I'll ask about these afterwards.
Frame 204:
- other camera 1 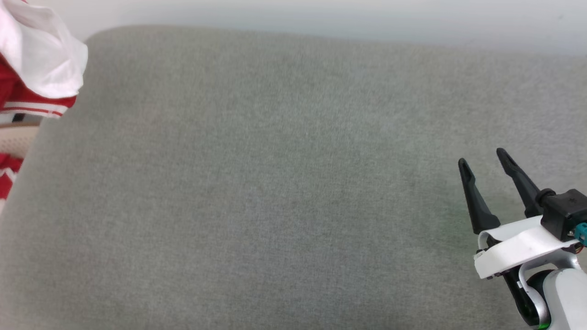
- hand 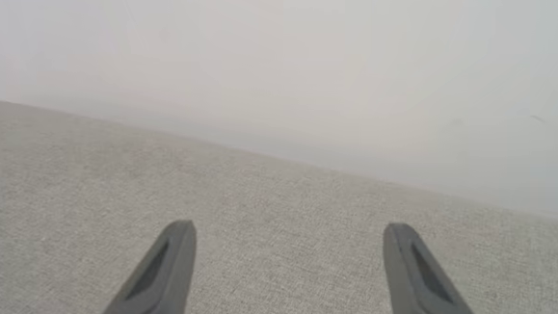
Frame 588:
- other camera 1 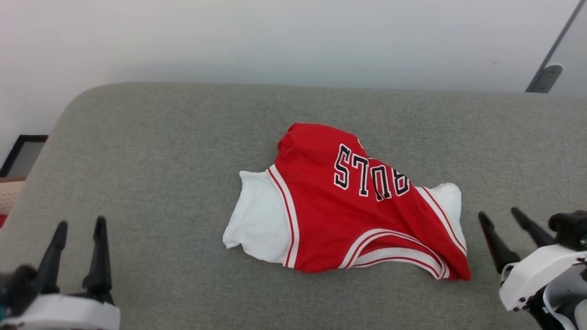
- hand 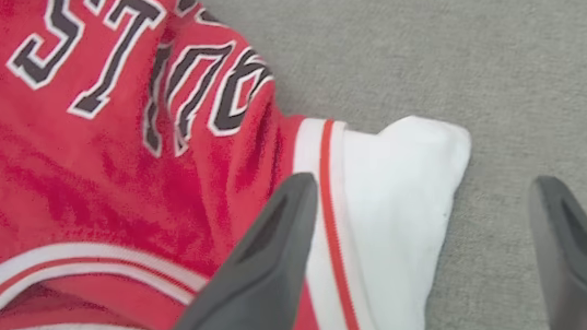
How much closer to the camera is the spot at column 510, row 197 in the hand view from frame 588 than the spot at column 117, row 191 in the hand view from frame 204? 14.4 centimeters
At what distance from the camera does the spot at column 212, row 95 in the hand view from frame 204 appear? Approximately 58.1 centimeters
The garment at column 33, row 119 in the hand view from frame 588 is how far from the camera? Approximately 24.3 centimeters
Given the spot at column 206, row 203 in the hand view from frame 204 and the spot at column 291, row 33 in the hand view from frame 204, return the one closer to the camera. The spot at column 206, row 203 in the hand view from frame 204
